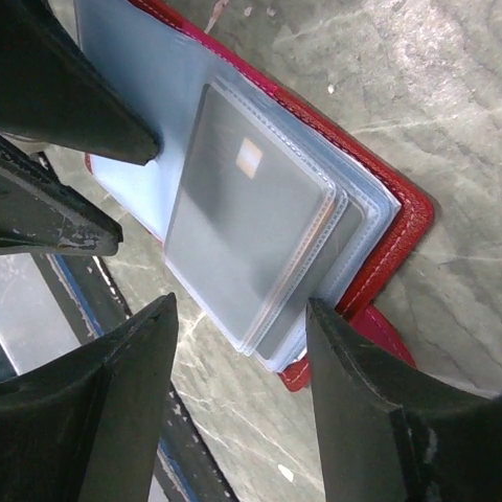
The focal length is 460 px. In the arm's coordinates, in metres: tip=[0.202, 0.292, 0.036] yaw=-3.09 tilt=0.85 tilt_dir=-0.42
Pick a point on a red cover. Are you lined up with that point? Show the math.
Red cover: pixel (413, 220)
Where the gripper would land if lowered straight down: (269, 288)
Offset right in the image ≈ 0.042 m
Offset up in the image ≈ 0.038 m
Image right, in the arm's axes = (cos(yaw), sin(yaw)) = (cos(-3.09), sin(-3.09)) = (-0.999, -0.052)
Image up, in the arm's axes = (-sin(yaw), cos(yaw)) = (0.052, -0.999)
Move = offset right × image right + offset up × image up = 0.042 × (-0.999, -0.052) + 0.038 × (0.052, -0.999) = (-0.040, -0.040) m
Target = tip + move = (0.202, 0.292) + (-0.040, -0.040) = (0.162, 0.252) m
Distance to move = √((-0.040)² + (-0.040)²) = 0.057 m
Lined up (within 0.02 m)? 0.057 ≥ 0.02, so no
